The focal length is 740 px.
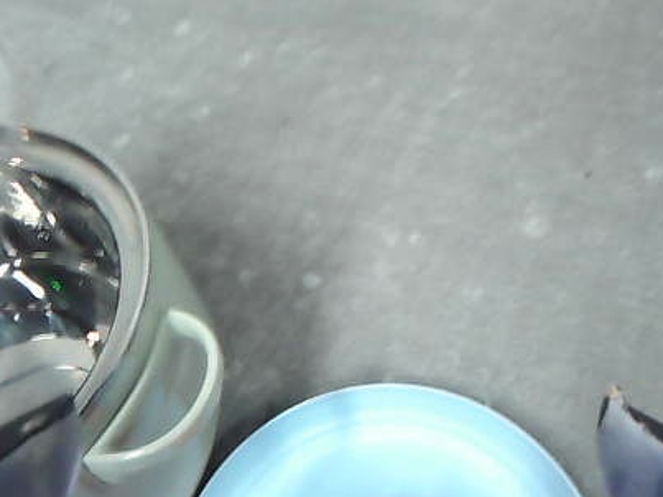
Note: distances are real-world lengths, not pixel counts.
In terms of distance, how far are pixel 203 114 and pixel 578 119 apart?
281 mm

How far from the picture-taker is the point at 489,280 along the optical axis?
0.45 m

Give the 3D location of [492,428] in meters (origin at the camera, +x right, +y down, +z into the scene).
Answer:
(0.081, 0.091, 0.368)

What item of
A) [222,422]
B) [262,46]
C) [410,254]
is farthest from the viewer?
[262,46]

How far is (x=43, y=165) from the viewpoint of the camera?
0.39 m

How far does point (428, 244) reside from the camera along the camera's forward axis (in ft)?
1.55

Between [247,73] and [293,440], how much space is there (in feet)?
1.09

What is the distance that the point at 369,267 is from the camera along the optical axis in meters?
0.47

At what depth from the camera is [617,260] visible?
44.3cm

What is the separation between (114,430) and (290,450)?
0.12 m

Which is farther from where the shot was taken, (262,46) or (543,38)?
(262,46)

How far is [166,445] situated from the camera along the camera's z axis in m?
0.28

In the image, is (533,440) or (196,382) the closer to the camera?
(196,382)

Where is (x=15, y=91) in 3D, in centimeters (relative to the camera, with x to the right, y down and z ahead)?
(-26.8, -13.3, 64.1)

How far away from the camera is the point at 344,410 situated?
390 mm

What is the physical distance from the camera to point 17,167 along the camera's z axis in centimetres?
39.3

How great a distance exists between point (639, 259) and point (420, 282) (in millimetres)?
130

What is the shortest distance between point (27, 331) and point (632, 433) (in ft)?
1.35

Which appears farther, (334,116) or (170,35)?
(170,35)

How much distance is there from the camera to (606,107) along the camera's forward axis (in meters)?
0.52

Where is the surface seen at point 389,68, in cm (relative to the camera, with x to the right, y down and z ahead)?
(4.5, -14.2, 58.7)

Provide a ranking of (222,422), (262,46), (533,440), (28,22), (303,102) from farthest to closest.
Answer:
1. (28,22)
2. (262,46)
3. (303,102)
4. (222,422)
5. (533,440)

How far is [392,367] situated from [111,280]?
0.17 meters
